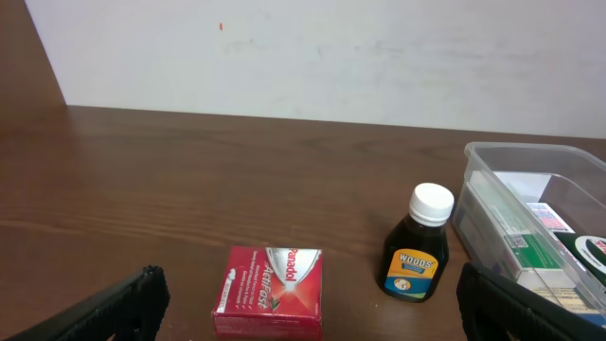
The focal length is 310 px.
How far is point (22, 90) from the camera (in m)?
0.567
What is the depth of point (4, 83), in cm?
53.8
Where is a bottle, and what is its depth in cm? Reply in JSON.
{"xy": [418, 244], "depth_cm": 24.4}
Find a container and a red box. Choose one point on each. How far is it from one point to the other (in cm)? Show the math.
Container: at (530, 149), depth ≈ 33.5 cm
Red box: at (270, 292), depth ≈ 24.8 cm
Offset across the image ≈ 30.2 cm
Depth offset = 33.5 - 24.8 = 8.7 cm
Total distance = √(offset across the image² + depth offset²) = √(30.2² + 8.7²) = 31.4 cm
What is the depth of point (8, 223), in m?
0.350
